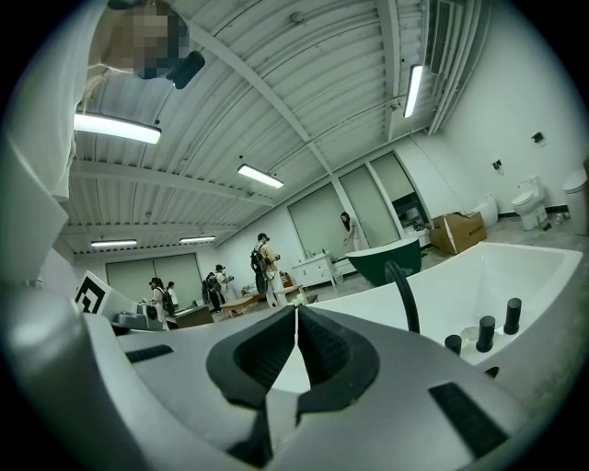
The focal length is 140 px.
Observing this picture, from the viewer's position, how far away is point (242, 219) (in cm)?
492.5

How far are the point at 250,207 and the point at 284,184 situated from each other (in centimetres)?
136.4

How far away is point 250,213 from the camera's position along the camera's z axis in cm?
472.9

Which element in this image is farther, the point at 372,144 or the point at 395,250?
the point at 372,144

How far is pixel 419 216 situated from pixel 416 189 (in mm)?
721

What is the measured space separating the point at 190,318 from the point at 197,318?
0.086m

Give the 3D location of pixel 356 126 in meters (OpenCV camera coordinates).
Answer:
(1.247, -2.249, 2.301)

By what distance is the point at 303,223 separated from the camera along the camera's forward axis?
4225 millimetres

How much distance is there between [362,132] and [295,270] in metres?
3.781

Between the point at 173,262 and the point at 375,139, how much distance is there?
7.649 meters

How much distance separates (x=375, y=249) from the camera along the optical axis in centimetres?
241.9

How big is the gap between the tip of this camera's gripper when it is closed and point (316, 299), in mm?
1731

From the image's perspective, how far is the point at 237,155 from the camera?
2.146 meters

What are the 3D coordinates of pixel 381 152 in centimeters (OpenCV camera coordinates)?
(230.9, -225.1, 308.6)

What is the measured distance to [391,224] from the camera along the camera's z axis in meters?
3.175

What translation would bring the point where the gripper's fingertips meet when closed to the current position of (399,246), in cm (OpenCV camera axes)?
(164.5, 11.9, 178.9)

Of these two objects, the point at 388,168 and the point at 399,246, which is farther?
the point at 388,168

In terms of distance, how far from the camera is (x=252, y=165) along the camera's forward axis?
8.339 feet

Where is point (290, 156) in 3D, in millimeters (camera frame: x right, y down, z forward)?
(-108, -1455, 2371)

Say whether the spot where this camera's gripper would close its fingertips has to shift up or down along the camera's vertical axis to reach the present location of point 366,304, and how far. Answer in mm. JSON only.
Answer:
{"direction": "down", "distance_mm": 361}

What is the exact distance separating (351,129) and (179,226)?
4.948 m

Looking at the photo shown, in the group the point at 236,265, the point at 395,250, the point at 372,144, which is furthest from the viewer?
the point at 236,265

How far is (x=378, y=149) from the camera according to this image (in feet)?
10.184

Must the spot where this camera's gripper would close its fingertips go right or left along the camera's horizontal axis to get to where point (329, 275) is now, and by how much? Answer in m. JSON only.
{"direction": "right", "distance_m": 0.810}

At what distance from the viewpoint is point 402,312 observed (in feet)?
1.634

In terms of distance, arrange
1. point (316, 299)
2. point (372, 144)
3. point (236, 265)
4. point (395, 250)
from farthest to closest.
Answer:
point (236, 265), point (372, 144), point (395, 250), point (316, 299)

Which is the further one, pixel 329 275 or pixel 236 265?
pixel 236 265
